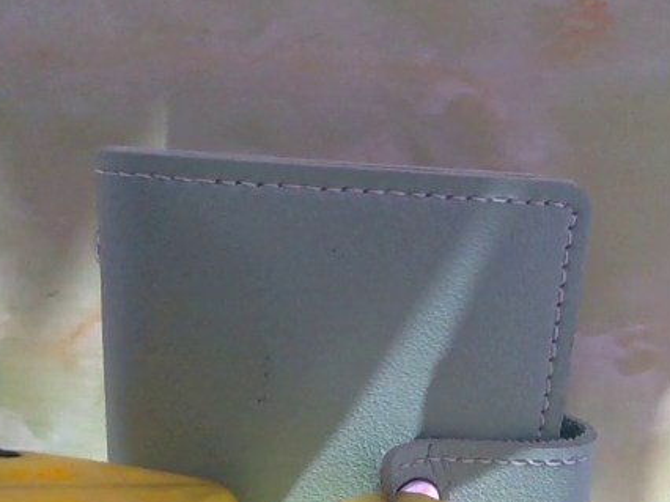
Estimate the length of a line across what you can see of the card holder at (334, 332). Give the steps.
Physical size: about 7.3 cm
Opposite edges: (104, 339), (568, 360)
Size in the image = sqrt((568 - 104)^2 + (360 - 339)^2) = 464 px
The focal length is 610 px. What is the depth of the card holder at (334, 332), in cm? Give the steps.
Depth = focal length * physical size / size in the image = 610 * 7.3 / 464 = 9.6 cm
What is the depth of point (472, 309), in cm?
9.4
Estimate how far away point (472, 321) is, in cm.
9.4
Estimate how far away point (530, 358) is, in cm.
9.5
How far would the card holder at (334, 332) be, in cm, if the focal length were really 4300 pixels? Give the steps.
Depth = focal length * physical size / size in the image = 4300 * 7.3 / 464 = 67.7 cm
